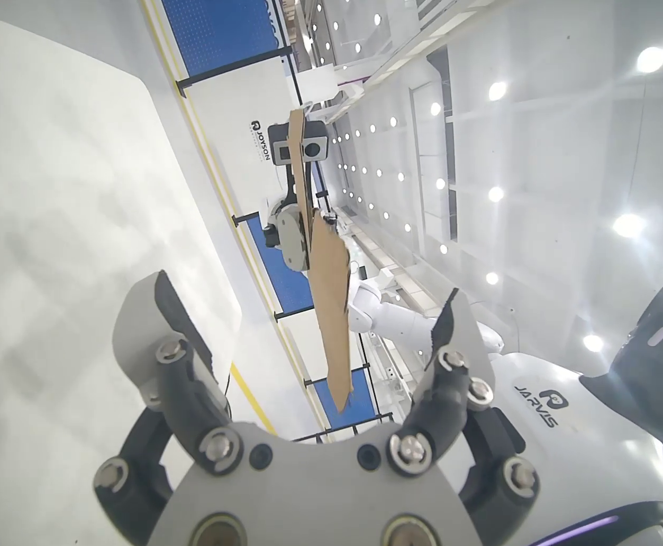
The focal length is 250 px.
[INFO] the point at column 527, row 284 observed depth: 4.07 metres
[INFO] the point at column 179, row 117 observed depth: 2.27 metres
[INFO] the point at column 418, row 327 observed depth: 0.58 metres
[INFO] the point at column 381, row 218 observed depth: 7.37 metres
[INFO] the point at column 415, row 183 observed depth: 5.81 metres
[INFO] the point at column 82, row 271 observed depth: 0.24 metres
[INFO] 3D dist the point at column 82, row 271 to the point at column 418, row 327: 0.58 metres
